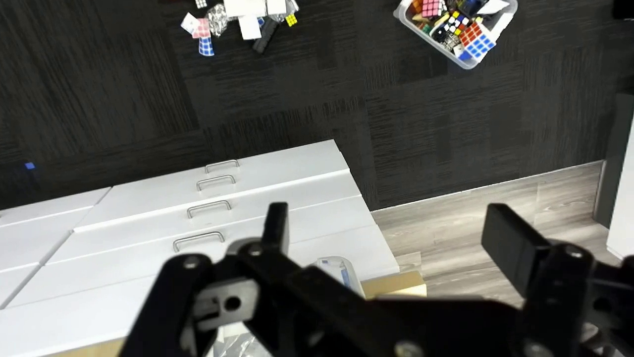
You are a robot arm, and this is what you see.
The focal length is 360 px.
What's the camera depth reading for the surface at x=246, y=174? [m] -> Approx. 1.17 metres.
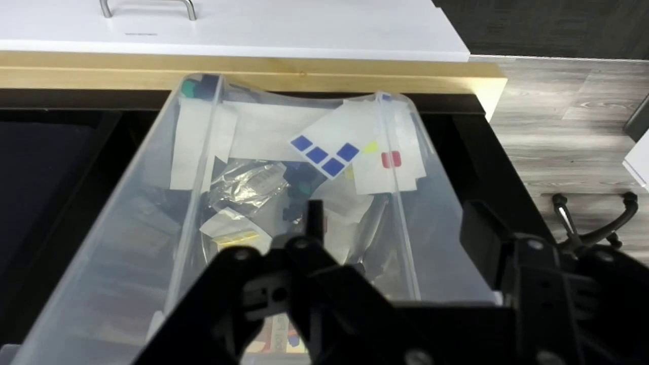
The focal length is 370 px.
What's the camera depth reading for the surface at x=466, y=195? [m] -> Approx. 0.34 metres.
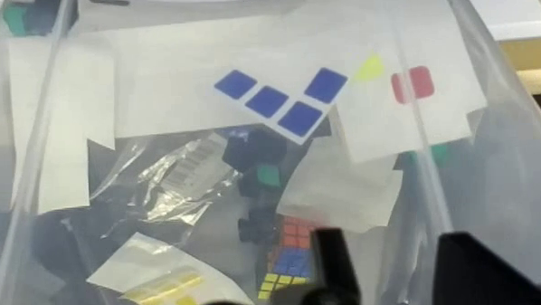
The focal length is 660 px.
What's the camera depth reading for the surface at x=540, y=23? [m] -> Approx. 0.49 metres.
